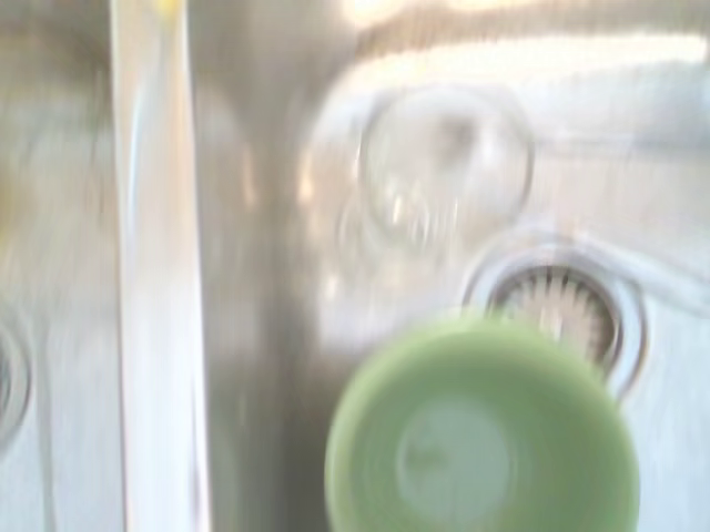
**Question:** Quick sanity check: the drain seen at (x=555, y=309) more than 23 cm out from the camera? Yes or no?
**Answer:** yes

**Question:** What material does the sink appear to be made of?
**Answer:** The sink appears to be made of stainless steel.

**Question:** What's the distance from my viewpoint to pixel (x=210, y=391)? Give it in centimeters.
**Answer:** 23.9 cm

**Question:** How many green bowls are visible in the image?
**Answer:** There is one green bowl visible.

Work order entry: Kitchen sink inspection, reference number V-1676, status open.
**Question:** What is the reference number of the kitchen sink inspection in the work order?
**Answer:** The reference number is V-1676.

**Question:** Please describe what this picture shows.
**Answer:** The picture is a blurry view from above of a metallic double sink, with a green bowl and a clear, round glass item in the right basin near a drain.

